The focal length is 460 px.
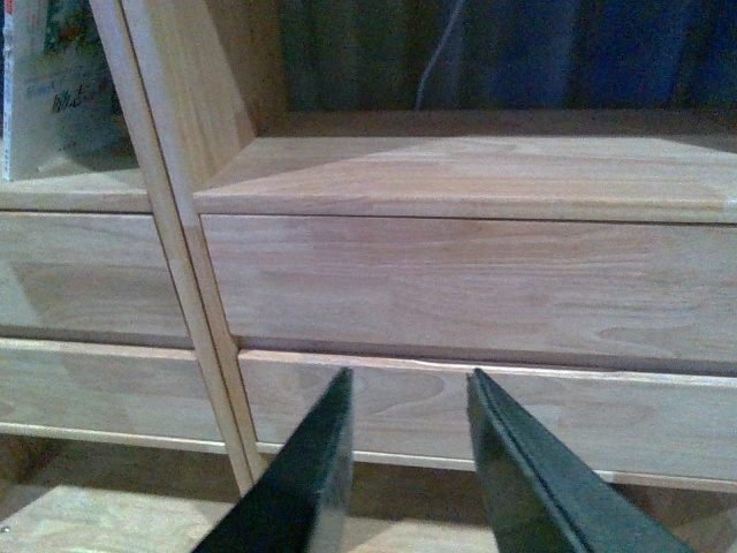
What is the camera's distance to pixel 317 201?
0.360m

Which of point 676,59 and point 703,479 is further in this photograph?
point 676,59

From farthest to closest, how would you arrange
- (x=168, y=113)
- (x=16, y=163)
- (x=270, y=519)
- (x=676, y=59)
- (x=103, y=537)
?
(x=103, y=537), (x=676, y=59), (x=16, y=163), (x=168, y=113), (x=270, y=519)

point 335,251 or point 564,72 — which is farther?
point 564,72

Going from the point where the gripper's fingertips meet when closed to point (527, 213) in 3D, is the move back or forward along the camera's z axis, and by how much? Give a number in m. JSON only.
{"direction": "forward", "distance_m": 0.243}

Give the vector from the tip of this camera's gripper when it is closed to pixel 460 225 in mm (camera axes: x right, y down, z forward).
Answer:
(63, -66, 254)

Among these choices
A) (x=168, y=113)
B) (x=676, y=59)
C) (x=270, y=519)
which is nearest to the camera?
(x=270, y=519)

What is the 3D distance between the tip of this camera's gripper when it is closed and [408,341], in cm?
32.8

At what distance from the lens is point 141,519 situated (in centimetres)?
81.4

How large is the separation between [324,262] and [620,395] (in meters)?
0.305

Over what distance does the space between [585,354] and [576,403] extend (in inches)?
2.43

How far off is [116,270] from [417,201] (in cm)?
28.5

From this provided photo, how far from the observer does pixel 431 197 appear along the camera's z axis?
348mm

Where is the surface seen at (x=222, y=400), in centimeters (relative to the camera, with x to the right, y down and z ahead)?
(-15.9, 12.9, 49.7)

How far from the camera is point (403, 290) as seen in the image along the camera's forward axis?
39.2 cm

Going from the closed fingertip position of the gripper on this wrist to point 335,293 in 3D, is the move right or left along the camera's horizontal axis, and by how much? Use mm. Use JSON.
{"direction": "left", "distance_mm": 37}

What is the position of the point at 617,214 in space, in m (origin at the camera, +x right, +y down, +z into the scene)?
(0.183, -0.049, 0.335)

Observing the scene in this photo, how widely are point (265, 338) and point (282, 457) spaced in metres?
0.396

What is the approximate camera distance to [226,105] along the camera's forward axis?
16.61 inches

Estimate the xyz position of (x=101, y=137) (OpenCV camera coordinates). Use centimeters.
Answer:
(-30.0, -16.2, 51.0)

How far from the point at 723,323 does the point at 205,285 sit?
0.445m

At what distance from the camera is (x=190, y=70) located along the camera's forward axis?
13.78 inches

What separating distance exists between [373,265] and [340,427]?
30.7 cm

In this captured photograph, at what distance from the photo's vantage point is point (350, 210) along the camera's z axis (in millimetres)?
360

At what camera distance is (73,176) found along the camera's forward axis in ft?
1.370

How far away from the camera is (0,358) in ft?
1.667
